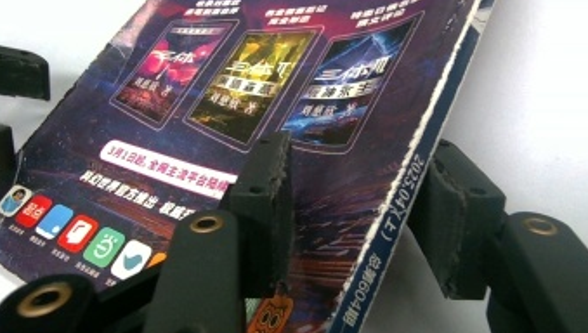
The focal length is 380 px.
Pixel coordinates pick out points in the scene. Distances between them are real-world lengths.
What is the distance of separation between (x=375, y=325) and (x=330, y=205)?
36 mm

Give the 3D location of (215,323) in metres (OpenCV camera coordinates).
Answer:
(-0.010, 0.020, 0.050)

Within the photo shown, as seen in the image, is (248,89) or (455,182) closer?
(455,182)

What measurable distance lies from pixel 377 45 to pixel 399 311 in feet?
0.30

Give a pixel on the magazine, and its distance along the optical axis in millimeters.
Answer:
(300,73), 151 millimeters

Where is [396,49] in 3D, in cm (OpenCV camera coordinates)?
(3.6, -4.1, 12.8)

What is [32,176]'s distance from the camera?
172 mm

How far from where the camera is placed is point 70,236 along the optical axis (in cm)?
13.9

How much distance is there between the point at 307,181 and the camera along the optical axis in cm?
11.0

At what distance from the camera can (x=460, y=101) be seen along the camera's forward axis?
5.17 inches

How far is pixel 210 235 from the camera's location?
69mm

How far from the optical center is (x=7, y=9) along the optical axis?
30.7 centimetres

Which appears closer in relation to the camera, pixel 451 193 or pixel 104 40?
pixel 451 193

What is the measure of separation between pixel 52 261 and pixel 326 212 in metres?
0.10

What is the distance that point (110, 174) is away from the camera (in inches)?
6.12

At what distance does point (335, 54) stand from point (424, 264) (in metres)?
0.09

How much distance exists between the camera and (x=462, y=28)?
101 mm

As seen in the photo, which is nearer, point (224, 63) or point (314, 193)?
point (314, 193)
